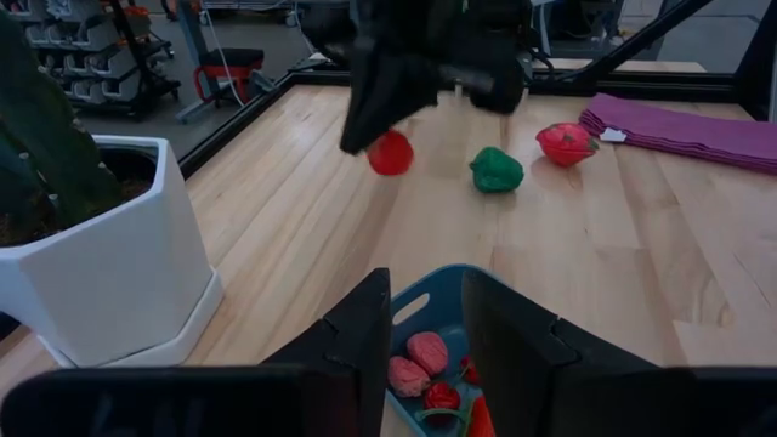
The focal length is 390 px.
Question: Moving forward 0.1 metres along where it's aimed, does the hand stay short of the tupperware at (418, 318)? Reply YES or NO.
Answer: YES

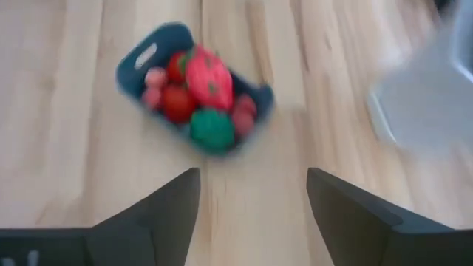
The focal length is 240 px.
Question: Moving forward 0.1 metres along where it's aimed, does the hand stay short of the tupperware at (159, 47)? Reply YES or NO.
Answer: YES

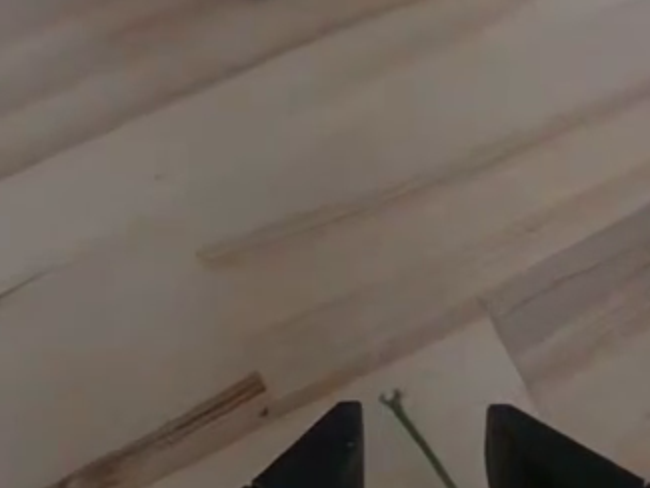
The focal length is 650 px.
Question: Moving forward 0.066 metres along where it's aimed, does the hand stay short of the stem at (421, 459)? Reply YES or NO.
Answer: NO

